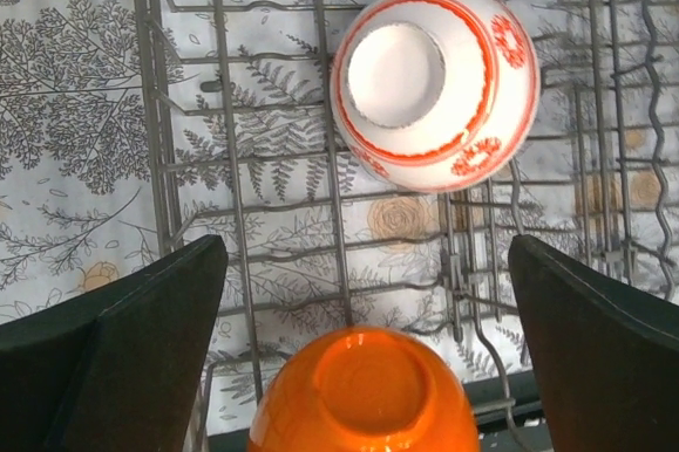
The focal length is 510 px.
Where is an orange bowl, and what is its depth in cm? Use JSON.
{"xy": [366, 394], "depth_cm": 22.0}
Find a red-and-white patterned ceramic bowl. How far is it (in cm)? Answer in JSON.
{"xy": [435, 88], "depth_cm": 21.7}
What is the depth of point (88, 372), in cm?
7.5
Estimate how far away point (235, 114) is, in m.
0.29
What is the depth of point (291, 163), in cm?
30.0
